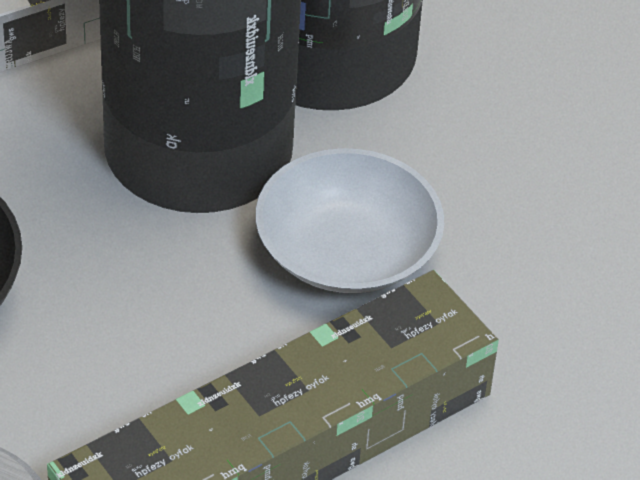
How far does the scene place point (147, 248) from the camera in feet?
3.60

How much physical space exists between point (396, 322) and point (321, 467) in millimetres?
69

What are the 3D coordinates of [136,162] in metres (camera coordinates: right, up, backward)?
(-0.082, 0.035, -1.102)

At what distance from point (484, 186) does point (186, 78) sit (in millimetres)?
162

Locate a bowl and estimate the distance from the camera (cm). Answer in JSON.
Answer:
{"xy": [349, 220], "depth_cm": 110.9}

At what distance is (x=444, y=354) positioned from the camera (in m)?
1.01

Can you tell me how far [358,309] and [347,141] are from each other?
14.1cm

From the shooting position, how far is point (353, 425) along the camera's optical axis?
3.274 feet

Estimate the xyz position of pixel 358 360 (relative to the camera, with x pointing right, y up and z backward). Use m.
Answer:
(0.016, -0.050, -1.011)

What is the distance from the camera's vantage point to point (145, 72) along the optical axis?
1.05 metres

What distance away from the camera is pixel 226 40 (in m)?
1.04

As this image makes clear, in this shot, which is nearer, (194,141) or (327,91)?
(194,141)

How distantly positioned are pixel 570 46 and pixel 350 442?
0.28 m

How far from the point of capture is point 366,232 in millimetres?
1105

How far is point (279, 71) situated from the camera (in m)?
1.07

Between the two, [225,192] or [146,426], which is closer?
[146,426]

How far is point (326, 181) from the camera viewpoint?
1.11 meters
